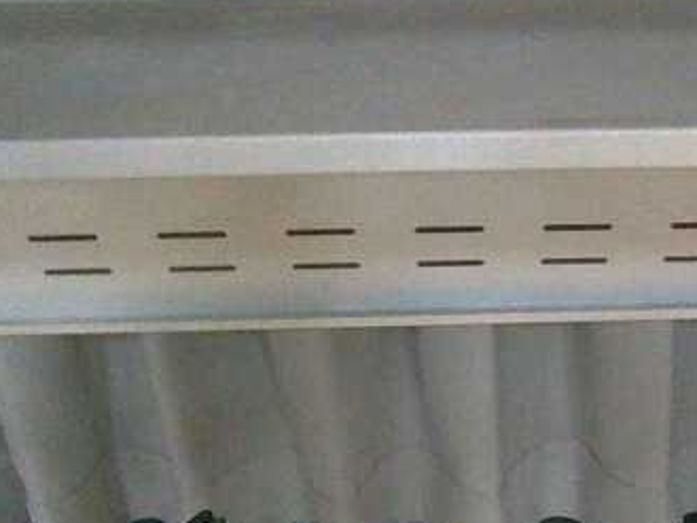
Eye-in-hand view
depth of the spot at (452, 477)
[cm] 76
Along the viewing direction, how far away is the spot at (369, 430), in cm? 77
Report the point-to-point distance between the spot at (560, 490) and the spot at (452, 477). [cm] 10
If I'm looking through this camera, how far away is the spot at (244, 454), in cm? 82
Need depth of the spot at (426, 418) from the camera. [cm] 79
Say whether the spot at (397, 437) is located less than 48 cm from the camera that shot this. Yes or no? no
